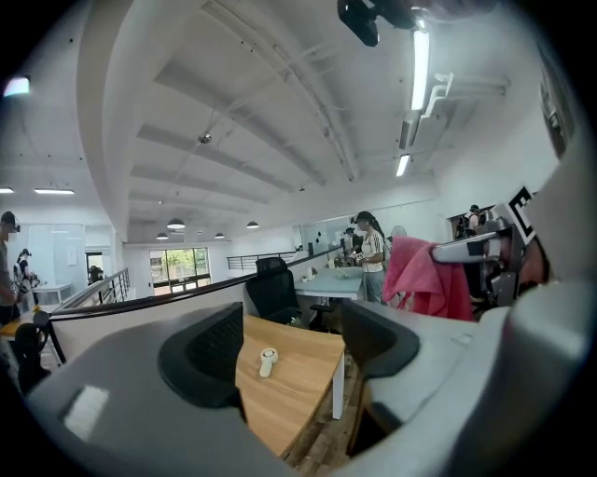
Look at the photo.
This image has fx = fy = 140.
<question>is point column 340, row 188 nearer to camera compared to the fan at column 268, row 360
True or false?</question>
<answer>false</answer>
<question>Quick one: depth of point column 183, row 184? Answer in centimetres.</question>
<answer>About 354.3 centimetres from the camera.</answer>
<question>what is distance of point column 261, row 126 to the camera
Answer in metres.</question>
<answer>About 2.433 metres from the camera.</answer>
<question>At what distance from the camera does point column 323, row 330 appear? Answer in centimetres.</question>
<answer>It's 114.2 centimetres away.</answer>
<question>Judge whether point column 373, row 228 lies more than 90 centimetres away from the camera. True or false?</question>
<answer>true</answer>
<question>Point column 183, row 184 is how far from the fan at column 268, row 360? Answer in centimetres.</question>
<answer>Roughly 500.6 centimetres.</answer>
